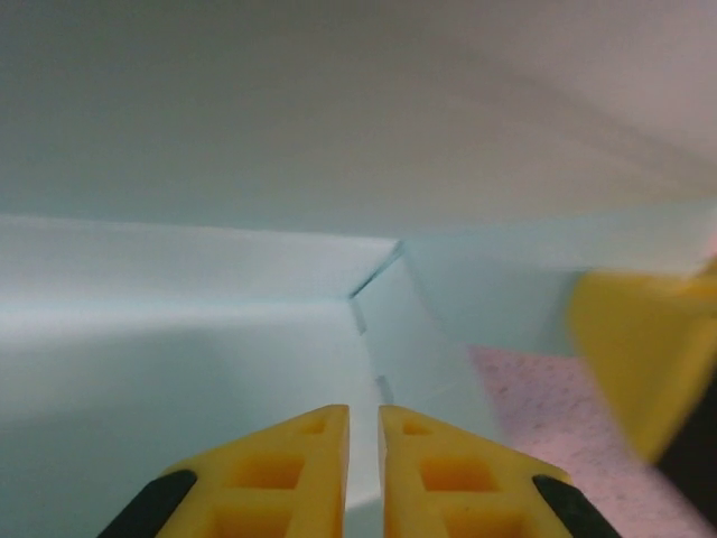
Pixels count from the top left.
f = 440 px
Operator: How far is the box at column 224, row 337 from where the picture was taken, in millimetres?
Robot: Around 156 millimetres.
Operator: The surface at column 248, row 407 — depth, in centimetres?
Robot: Approximately 14.9 centimetres.
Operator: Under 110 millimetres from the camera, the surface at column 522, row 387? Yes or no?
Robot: no
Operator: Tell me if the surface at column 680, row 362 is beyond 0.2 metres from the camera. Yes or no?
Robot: no
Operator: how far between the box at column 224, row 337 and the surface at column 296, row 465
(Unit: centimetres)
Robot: The distance is about 9.4 centimetres.
